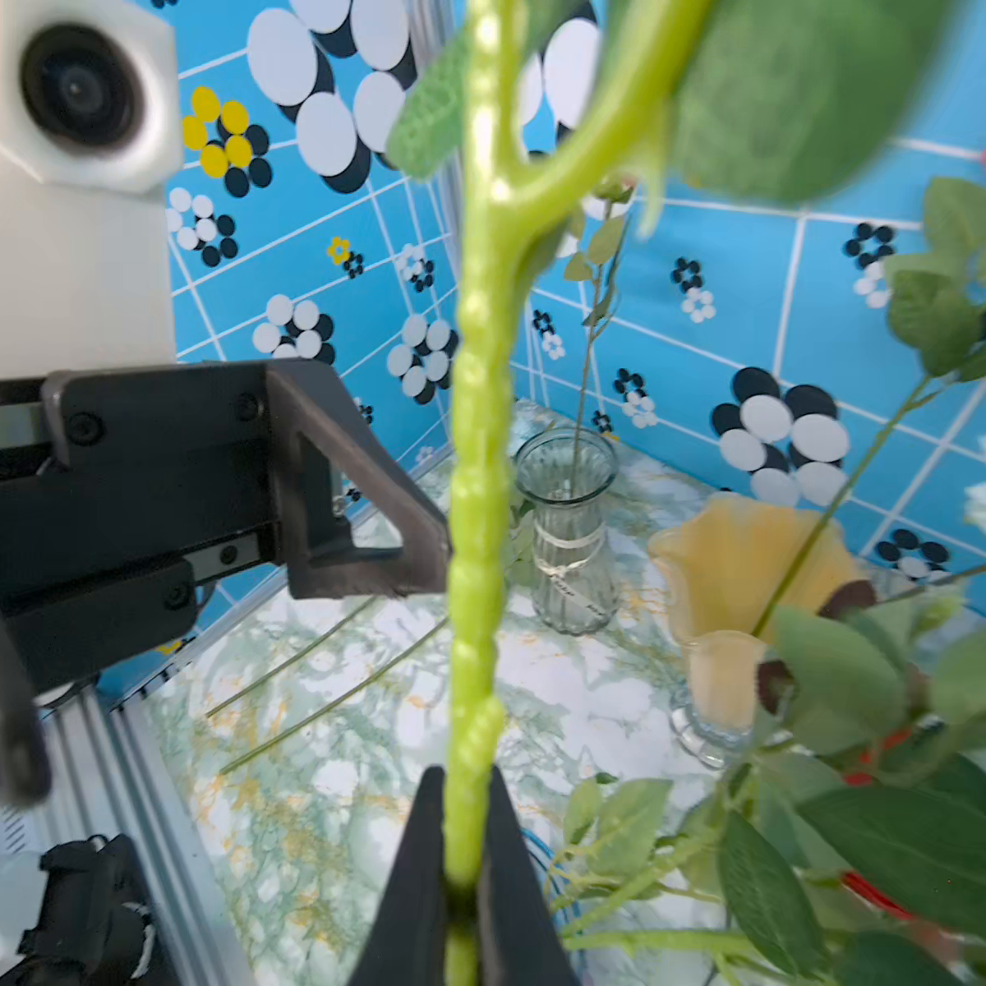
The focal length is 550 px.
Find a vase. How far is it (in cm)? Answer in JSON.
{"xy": [568, 467], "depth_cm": 54.6}
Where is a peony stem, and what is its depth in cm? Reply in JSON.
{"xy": [814, 536], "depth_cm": 40.1}
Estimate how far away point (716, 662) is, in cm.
37.4
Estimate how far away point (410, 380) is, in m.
0.858
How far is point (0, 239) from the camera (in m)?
0.118
